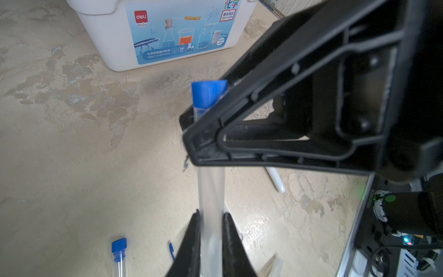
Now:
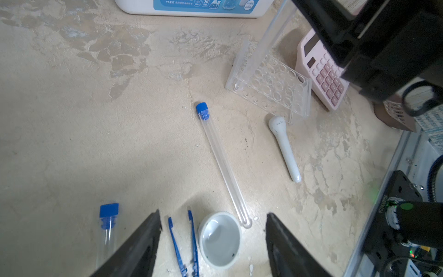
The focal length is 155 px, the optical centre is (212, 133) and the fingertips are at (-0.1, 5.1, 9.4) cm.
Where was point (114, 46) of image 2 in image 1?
[109, 102]
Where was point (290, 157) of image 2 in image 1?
[273, 170]
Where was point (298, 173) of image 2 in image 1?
[281, 184]
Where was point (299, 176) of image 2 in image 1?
[283, 186]
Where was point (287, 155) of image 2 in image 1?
[270, 168]
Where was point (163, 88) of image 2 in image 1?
[154, 129]
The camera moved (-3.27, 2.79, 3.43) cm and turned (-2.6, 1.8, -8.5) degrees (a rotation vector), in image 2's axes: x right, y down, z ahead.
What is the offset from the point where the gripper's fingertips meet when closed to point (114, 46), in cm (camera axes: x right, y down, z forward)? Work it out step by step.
Match in image 1: (109, 102)
Lens distortion: small, but non-square pixels can throw off triangulation
Depth by eye ≈ 21.1 cm
Right of the camera ≈ -13.3 cm
Down from the camera ≈ -11.1 cm
From the fingertips = (right, down, depth) − fingertips = (-13.3, -11.1, 21.1) − (-0.1, 5.1, 9.4) = (-13.2, -16.2, 11.7) cm
If I closed now, would that point be between the fingertips? no
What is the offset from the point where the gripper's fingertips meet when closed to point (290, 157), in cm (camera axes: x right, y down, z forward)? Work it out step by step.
Match in image 1: (273, 170)
Lens distortion: small
Without the rotation = (273, 170) rotated by (2.6, -1.8, 8.5) degrees = (261, 170)
Shift in x = 261 − 290 = -29 px
Pixels from centre = 261 − 212 = 49 px
Depth = (focal length × move right − pixels from centre × move ahead) ÷ shift = (155 × (-3.27) − 49 × 3.43) ÷ (-29) = (-506.85 − 168.07) ÷ (-29) = -674.92 ÷ (-29) = 23.3 cm
Right of the camera ≈ 11.7 cm
Down from the camera ≈ 3.3 cm
From the fingertips = (right, down, depth) − fingertips = (11.7, 3.3, 23.3) − (-0.1, 5.1, 9.4) = (11.8, -1.8, 13.9) cm
If I closed now, would that point be between the fingertips? no
